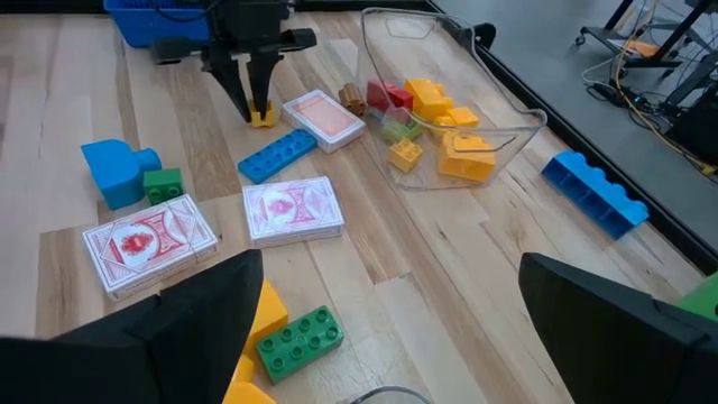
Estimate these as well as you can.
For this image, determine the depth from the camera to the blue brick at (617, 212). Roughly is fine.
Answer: It's roughly 45 centimetres from the lens.
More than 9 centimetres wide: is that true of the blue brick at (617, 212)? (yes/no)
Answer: No.
